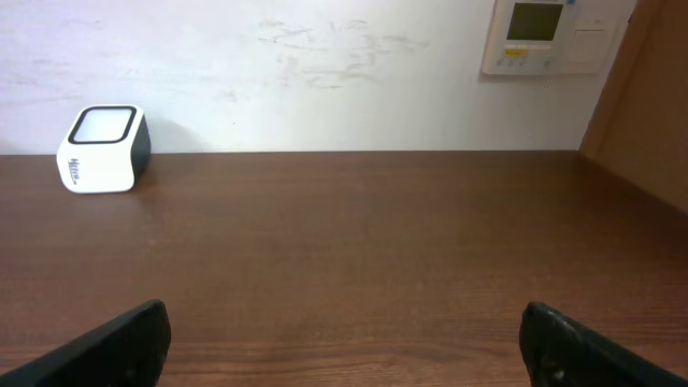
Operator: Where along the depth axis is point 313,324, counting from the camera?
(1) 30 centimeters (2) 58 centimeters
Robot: 1
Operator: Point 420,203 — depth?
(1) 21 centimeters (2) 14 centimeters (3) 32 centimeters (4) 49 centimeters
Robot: 4
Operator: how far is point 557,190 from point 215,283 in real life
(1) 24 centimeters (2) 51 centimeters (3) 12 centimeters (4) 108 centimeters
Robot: 2
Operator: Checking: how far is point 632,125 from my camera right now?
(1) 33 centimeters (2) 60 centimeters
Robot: 2
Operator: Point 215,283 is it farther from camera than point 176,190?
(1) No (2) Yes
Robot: 1
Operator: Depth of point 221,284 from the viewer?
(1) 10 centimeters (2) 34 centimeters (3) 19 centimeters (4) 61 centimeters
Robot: 2
